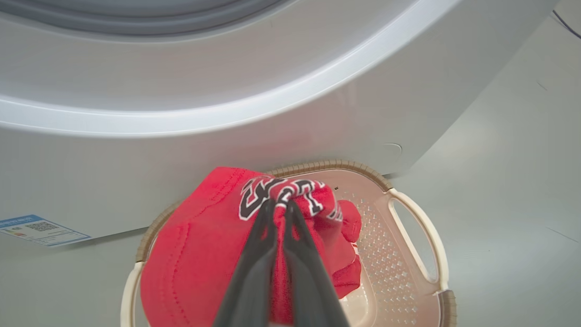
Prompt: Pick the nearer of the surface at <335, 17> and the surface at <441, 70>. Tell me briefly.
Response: The surface at <335, 17> is closest.

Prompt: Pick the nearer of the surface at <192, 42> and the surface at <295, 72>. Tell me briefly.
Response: The surface at <192, 42> is closest.

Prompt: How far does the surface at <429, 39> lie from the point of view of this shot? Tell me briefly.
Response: Estimated at 19.7 cm.

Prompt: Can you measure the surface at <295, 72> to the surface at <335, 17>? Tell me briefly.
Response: It comes to 4.9 cm.

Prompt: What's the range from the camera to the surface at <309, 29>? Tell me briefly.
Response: 19.2 cm.

